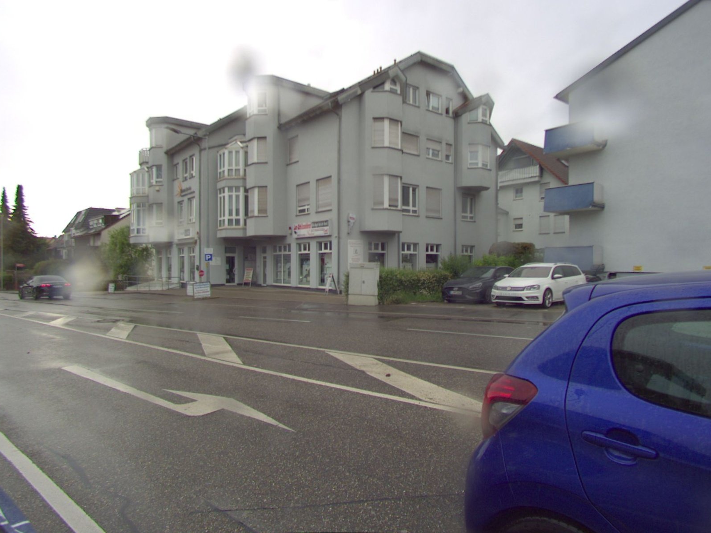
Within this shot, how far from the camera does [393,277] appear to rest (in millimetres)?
17093

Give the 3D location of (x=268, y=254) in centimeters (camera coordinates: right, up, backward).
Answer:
(-548, 72, -2774)

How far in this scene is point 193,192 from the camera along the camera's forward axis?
1148 inches

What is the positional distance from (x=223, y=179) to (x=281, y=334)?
1912 cm

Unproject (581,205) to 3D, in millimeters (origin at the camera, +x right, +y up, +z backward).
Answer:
(9722, 2539, -19551)

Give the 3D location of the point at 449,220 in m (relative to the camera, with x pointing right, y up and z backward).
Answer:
(5.71, 2.70, -27.32)

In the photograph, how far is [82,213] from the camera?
241ft

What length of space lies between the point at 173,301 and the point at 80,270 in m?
28.9

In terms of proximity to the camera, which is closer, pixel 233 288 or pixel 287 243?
pixel 287 243

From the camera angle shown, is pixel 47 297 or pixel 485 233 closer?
pixel 47 297

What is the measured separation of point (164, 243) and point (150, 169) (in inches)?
221

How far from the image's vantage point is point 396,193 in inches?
893

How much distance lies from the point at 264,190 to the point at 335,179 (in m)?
5.31

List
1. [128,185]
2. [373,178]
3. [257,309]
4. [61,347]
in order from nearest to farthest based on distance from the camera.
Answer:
1. [61,347]
2. [257,309]
3. [373,178]
4. [128,185]

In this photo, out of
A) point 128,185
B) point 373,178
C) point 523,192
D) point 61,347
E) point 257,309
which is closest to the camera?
point 61,347

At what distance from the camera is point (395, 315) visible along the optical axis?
13648mm

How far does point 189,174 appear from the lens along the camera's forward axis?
29759 mm

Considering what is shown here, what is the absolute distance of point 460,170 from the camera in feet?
90.2

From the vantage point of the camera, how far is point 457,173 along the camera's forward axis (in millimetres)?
27616

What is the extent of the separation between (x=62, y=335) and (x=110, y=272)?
42.3 m

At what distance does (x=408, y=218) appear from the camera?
25.0 m

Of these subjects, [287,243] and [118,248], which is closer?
[287,243]

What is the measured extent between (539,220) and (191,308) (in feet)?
102
